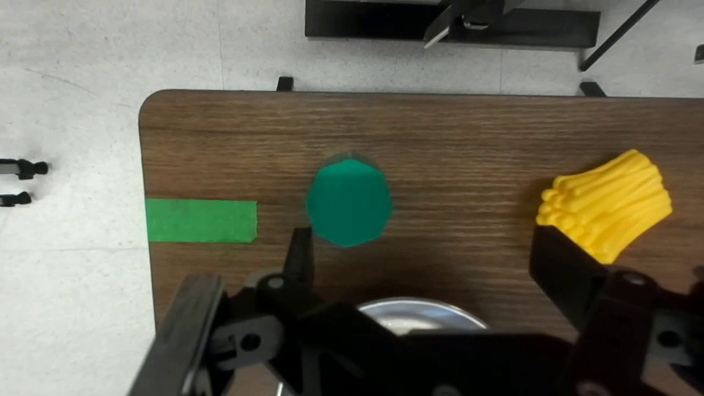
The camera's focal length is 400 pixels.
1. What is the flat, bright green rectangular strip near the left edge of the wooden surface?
It looks like a strip of green tape.
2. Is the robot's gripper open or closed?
The gripper is open, with its two fingers spread apart.
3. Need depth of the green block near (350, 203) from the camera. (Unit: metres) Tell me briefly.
Roughly 0.172 m.
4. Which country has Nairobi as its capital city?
Kenya
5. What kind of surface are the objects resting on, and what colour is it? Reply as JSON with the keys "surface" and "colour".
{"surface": "wood-grain table", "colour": "brown"}
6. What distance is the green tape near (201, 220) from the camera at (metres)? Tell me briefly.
It's 0.224 m away.
